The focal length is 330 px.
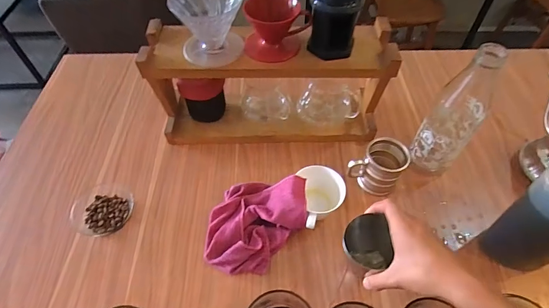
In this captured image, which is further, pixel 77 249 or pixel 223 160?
pixel 223 160

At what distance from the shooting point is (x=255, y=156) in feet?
2.245

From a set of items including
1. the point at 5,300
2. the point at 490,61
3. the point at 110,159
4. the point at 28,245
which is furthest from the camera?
the point at 110,159

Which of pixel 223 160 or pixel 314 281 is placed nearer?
pixel 314 281

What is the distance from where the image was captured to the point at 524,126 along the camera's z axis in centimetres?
74.0

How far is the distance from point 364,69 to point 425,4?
5.723ft

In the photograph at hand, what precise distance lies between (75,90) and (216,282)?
1.937 ft

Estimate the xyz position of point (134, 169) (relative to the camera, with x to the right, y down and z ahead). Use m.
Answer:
(-0.284, 0.031, 0.665)

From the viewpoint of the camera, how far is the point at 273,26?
1.795 ft

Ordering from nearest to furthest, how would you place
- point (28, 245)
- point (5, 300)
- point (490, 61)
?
1. point (490, 61)
2. point (5, 300)
3. point (28, 245)

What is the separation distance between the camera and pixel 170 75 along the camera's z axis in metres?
0.556

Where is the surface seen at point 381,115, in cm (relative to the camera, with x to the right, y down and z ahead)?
(24.3, -8.9, 74.8)

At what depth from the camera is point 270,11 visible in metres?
0.542

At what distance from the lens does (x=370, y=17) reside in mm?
2139

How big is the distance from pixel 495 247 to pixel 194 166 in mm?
553

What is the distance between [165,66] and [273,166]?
10.85 inches

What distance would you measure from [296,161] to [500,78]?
567 mm

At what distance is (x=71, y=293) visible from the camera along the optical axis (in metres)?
0.529

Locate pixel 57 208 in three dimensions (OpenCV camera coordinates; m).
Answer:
(-0.408, 0.102, 0.619)

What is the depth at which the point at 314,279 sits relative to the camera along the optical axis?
0.535m

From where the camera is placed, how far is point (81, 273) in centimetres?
54.7

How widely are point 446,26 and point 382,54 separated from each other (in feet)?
6.827

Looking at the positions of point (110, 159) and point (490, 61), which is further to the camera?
point (110, 159)
